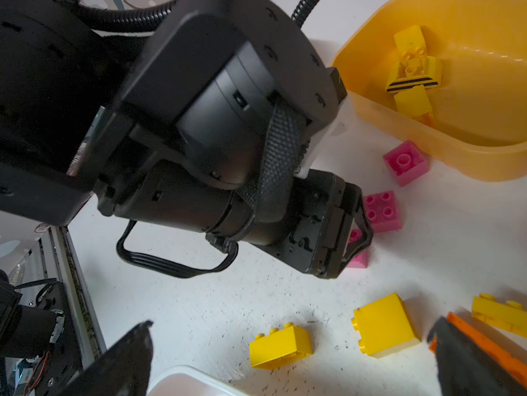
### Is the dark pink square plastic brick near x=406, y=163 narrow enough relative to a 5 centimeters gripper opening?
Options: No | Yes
Yes

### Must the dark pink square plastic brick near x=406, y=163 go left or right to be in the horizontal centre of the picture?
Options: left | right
left

